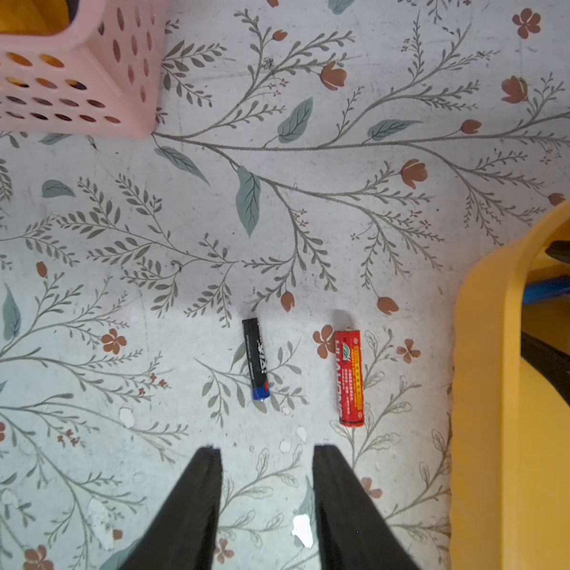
> how far from the red battery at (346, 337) are the gripper tips right now
approx. 0.090 metres
